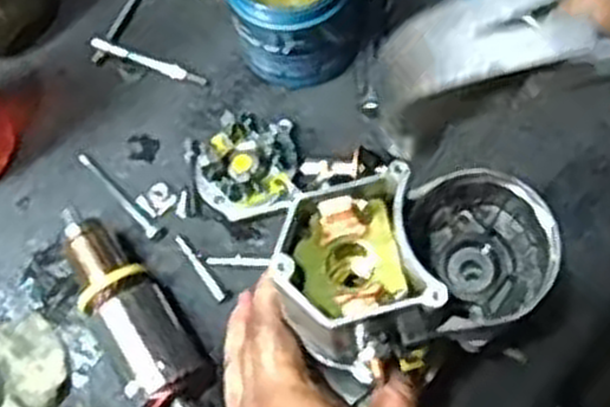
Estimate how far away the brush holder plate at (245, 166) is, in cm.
68.1
